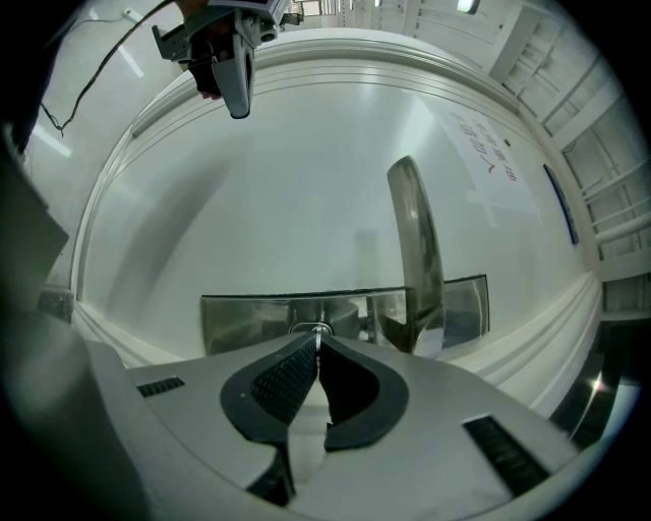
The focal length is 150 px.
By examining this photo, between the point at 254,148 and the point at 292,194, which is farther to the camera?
the point at 254,148

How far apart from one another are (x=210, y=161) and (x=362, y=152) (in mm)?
252

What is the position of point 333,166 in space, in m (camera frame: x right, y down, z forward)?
(0.010, -0.120, 0.179)

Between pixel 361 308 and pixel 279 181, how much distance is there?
0.580 ft

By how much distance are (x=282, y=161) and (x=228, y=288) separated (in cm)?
17.8

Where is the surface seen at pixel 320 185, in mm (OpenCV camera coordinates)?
(-5, -89, 173)

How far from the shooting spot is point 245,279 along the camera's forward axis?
0.507 feet

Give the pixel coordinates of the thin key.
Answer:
(316, 330)

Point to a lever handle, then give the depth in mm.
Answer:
(415,243), 88 mm

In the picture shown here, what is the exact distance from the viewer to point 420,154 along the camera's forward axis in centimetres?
17.7

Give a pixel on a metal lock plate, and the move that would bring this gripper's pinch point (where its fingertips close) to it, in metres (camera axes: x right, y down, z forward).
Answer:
(253, 315), offset (-0.065, 0.003, 0.034)

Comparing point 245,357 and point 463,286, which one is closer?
point 245,357

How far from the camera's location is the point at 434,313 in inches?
2.95

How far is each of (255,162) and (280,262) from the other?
0.514ft

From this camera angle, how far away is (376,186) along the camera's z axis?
0.554 ft

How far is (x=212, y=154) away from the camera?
205mm

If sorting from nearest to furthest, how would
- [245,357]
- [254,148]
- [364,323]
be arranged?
1. [245,357]
2. [364,323]
3. [254,148]

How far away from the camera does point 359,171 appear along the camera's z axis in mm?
175

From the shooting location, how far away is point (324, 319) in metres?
0.136

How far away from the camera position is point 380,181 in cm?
17.0
